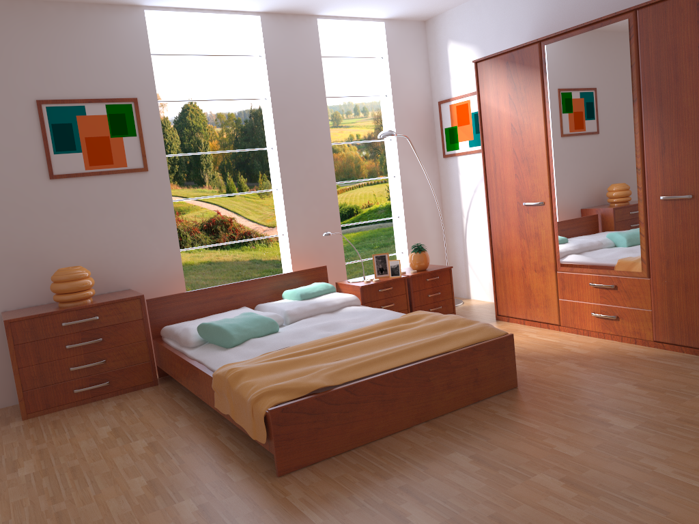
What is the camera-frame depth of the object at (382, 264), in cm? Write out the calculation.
Edges: (380, 253), (380, 277)
Actual size across the line of sight ≈ 18.8 cm
Size in the image = 277 − 253 = 24 px
Focal length ≈ 610 px
Depth = focal length × actual size / size in the image = 610 × 18.8 / 24 = 477.8 cm
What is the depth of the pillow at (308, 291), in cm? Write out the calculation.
Edges: (282, 298), (333, 285)
Actual size across the line of sight ≈ 39.4 cm
Size in the image = √((333 − 282)² + (298 − 285)²) = 53 px
Depth = focal length × actual size / size in the image = 610 × 39.4 / 53 = 453.5 cm
